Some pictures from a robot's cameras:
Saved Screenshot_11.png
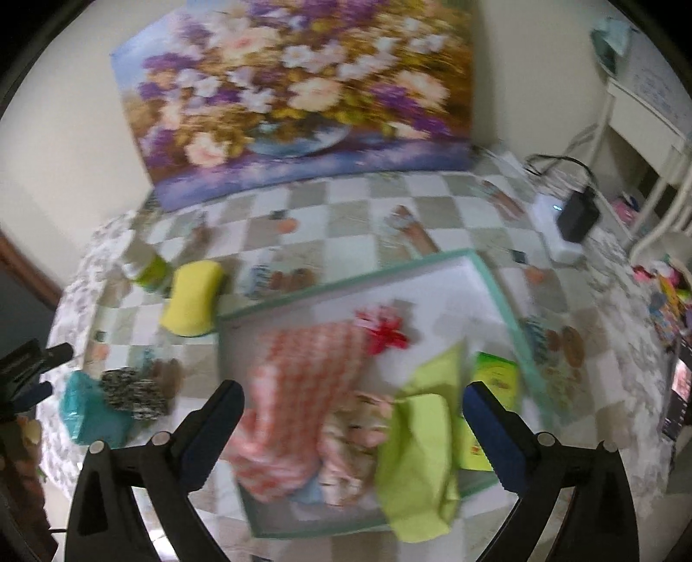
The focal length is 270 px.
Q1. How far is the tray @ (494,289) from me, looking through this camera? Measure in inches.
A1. 10.0 inches

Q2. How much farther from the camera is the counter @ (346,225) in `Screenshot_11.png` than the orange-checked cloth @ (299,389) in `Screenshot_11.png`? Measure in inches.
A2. 5.9 inches

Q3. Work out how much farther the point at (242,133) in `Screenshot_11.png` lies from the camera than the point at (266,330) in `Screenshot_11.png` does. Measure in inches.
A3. 2.1 inches

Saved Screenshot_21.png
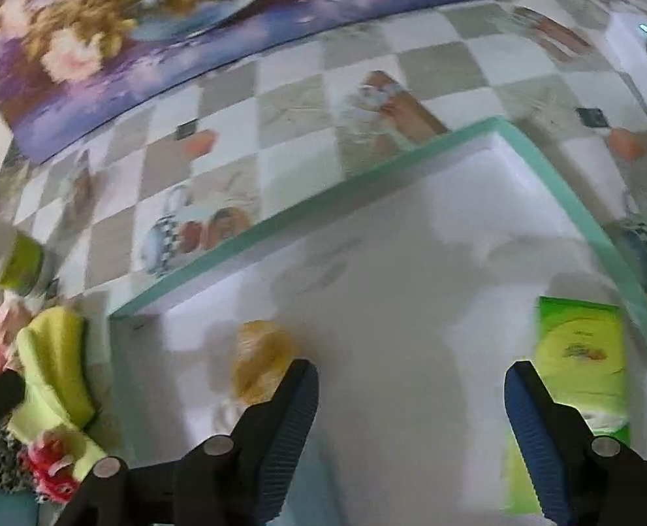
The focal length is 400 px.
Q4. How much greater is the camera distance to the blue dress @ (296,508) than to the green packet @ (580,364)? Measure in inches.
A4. 0.9 inches

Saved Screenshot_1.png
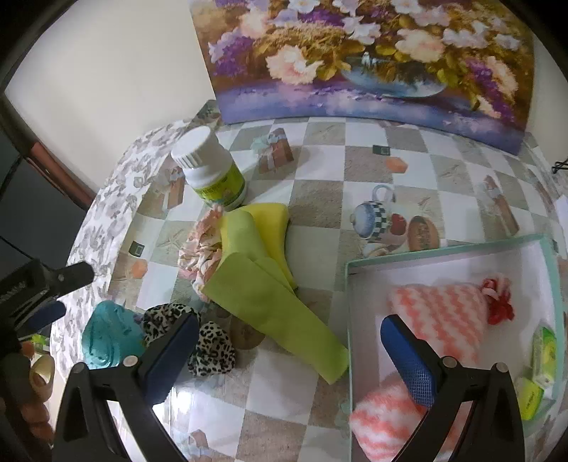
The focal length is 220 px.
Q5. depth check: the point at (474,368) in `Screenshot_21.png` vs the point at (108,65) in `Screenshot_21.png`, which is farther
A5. The point at (108,65) in `Screenshot_21.png`

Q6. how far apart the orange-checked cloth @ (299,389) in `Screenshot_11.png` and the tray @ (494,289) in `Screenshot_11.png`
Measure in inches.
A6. 8.5 inches

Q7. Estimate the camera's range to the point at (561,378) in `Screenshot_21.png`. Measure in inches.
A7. 5.8 inches

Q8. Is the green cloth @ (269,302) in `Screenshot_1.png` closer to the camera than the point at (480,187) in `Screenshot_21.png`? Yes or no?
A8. Yes

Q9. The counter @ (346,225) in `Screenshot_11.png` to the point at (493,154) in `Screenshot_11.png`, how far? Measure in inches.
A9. 13.6 inches

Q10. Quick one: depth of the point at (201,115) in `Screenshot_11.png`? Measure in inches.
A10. 11.8 inches

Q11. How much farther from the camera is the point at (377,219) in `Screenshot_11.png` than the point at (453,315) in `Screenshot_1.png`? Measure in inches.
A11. 8.0 inches

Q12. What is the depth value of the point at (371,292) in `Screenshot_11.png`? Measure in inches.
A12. 11.4 inches

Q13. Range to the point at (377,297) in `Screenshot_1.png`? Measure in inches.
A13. 7.4 inches

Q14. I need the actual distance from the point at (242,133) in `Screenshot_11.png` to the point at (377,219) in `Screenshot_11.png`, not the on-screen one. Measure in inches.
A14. 10.4 inches

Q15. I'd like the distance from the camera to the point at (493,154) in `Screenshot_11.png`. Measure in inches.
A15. 15.8 inches

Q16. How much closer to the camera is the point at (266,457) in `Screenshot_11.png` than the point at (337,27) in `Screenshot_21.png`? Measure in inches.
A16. 8.1 inches

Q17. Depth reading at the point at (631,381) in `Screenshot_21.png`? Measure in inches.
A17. 6.4 inches

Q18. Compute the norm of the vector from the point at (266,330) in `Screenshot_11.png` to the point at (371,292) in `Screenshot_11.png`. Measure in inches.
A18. 4.8 inches

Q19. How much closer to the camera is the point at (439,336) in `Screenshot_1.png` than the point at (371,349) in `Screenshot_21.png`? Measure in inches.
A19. 4.0 inches

